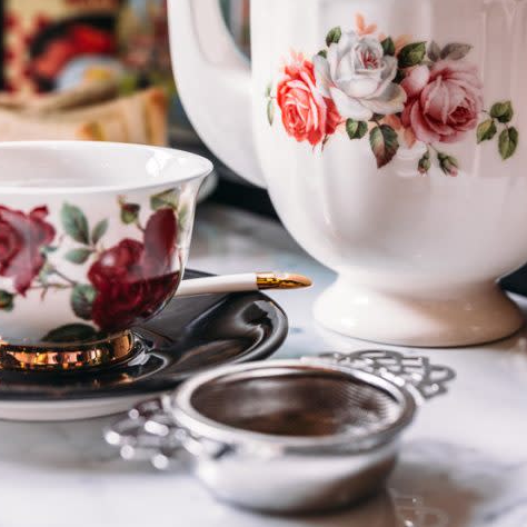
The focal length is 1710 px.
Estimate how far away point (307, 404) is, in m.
0.50
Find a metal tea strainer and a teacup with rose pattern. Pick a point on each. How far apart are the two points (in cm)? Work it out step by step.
Metal tea strainer: pixel (286, 428), depth ≈ 49.5 cm
Teacup with rose pattern: pixel (35, 234), depth ≈ 52.5 cm
Difference across the image ≈ 9.5 cm
Depth difference = 52.5 − 49.5 = 3.0 cm
Total distance = √(difference across the image² + depth difference²) = √(9.5² + 3.0²) = 10.0 cm
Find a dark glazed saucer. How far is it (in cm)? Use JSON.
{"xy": [42, 396], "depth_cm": 50.2}
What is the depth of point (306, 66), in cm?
58.1
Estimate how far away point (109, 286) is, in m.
0.53
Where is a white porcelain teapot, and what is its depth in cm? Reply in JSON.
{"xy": [430, 93], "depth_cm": 56.5}
